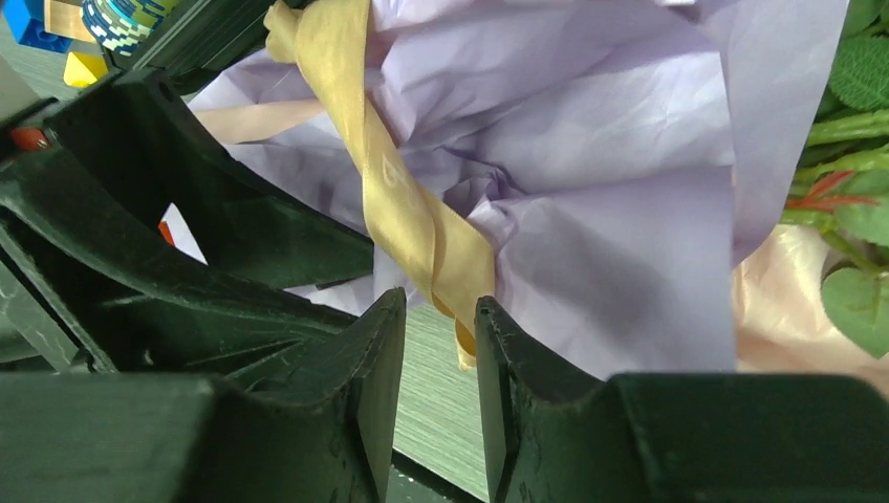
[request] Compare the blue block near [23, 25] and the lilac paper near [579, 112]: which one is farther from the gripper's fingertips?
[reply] The blue block
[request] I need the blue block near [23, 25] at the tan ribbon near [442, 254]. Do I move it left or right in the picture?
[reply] Right
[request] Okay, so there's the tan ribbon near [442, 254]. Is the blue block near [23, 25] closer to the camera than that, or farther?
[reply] Farther
